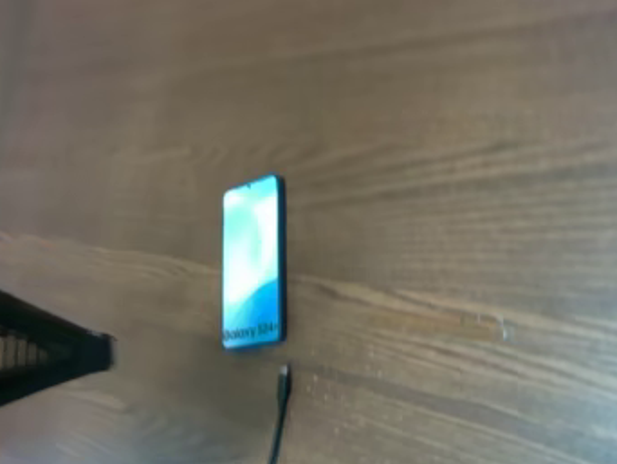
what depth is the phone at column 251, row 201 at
55.5 cm
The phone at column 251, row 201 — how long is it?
15.7 cm
